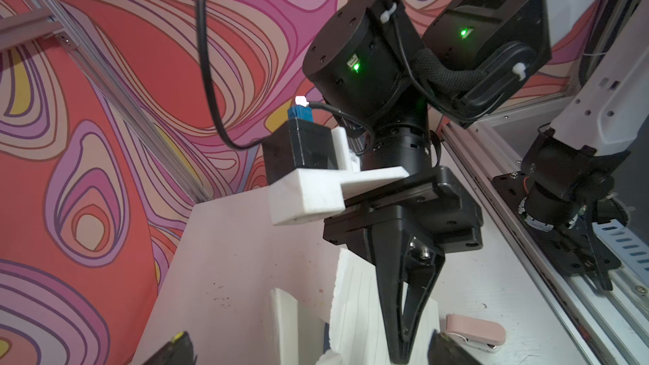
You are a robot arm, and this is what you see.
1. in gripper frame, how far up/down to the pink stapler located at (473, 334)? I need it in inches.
You'd move 7.3 inches down.
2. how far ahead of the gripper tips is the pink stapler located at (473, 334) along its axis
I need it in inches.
5.7 inches or so.
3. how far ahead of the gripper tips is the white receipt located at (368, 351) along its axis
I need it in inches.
0.9 inches or so.
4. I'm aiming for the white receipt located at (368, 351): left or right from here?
Confirmed: right.
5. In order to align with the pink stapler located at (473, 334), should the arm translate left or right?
It's right for the pink stapler located at (473, 334).
